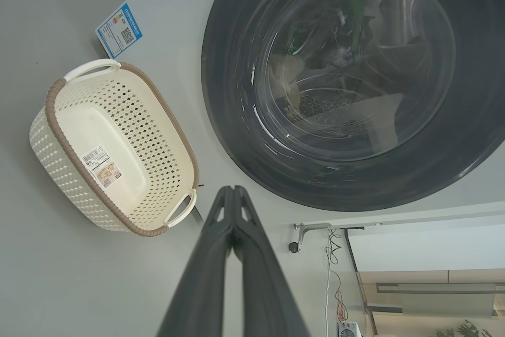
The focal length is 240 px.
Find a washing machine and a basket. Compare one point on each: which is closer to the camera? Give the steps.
Washing machine: at (350, 94), depth ≈ 43.3 cm
Basket: at (110, 146), depth ≈ 50.5 cm
Comparison: 43.3 < 50.5
Closer to the camera: washing machine
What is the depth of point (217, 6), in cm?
37.0
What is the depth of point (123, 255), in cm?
48.2
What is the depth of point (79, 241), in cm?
41.7
